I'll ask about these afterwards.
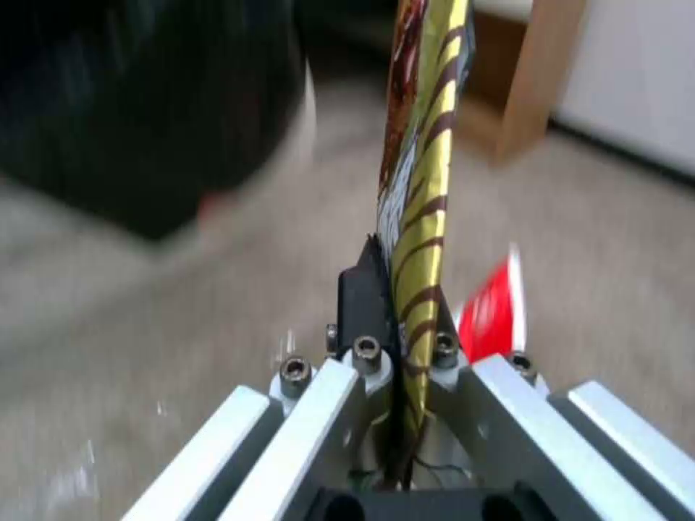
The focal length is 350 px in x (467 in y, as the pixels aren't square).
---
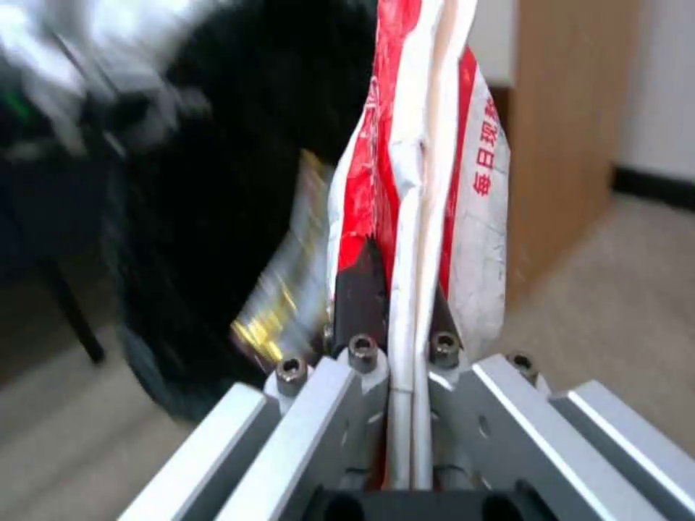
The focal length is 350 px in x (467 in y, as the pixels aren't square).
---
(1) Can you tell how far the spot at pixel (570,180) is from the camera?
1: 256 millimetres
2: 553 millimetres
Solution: 2: 553 millimetres
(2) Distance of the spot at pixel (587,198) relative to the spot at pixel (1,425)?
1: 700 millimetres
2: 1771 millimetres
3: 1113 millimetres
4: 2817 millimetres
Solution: 3: 1113 millimetres
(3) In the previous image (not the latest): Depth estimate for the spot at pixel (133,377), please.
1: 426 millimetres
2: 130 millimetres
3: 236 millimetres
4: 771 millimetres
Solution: 1: 426 millimetres
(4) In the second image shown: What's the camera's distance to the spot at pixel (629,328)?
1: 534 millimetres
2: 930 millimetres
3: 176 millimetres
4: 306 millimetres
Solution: 1: 534 millimetres
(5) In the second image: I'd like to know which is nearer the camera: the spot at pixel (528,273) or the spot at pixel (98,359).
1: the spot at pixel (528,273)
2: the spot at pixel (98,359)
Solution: 1: the spot at pixel (528,273)
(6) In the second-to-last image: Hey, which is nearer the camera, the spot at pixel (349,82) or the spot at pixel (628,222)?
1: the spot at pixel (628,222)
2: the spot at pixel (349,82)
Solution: 1: the spot at pixel (628,222)
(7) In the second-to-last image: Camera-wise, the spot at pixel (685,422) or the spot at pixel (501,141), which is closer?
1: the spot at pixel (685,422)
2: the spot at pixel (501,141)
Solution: 1: the spot at pixel (685,422)
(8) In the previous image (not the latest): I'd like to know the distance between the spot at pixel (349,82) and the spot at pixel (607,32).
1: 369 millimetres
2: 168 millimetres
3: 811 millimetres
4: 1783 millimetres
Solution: 3: 811 millimetres
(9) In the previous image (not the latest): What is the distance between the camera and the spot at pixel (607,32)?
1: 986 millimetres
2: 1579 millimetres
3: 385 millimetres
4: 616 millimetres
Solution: 1: 986 millimetres
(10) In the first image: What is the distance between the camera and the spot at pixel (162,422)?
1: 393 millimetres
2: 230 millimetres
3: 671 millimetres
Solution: 1: 393 millimetres
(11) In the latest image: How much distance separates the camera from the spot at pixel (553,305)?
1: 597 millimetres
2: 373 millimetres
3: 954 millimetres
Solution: 1: 597 millimetres
